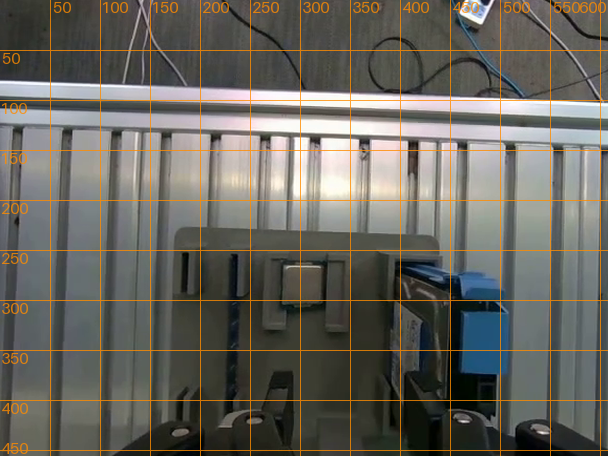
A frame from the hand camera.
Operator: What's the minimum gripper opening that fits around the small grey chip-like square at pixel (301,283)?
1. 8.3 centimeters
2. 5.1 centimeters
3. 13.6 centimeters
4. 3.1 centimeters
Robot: 4.
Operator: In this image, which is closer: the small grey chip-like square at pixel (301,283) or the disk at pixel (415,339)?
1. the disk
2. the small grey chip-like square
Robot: 1.
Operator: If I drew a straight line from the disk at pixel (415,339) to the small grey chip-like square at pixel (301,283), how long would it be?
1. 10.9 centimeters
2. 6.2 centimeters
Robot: 1.
